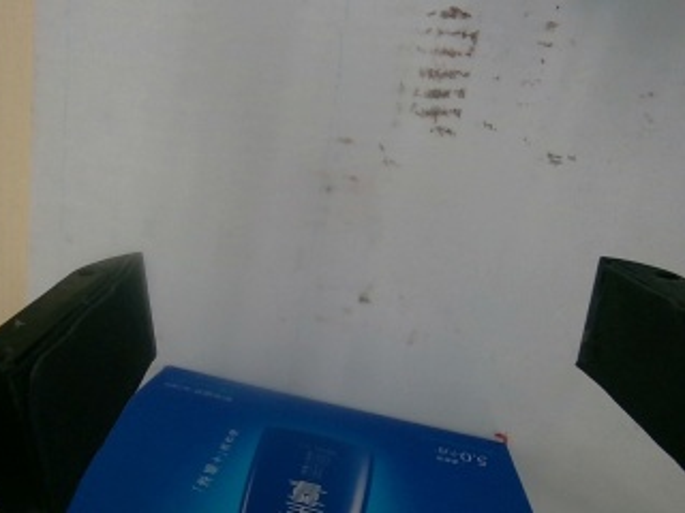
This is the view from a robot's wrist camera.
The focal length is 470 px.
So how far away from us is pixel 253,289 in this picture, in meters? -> 0.31
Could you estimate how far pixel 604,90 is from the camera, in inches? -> 11
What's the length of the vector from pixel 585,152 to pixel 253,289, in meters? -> 0.22
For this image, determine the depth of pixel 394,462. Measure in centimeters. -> 27
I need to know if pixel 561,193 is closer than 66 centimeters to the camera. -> yes
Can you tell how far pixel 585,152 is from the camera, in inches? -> 11
